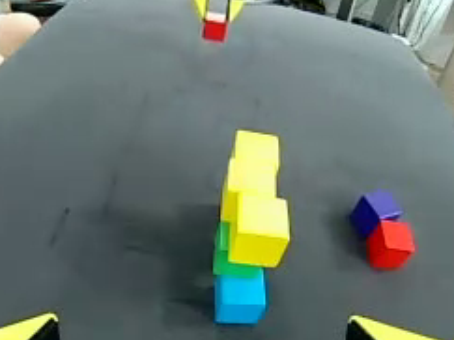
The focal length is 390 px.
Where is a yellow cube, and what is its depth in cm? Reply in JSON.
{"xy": [260, 234], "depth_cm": 21.6}
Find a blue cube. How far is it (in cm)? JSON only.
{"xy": [240, 296], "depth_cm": 25.1}
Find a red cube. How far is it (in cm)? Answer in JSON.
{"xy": [393, 243], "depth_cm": 30.1}
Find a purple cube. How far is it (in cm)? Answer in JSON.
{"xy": [376, 206], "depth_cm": 32.9}
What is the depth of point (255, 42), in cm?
60.6
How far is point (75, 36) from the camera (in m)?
0.550
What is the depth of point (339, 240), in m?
0.336
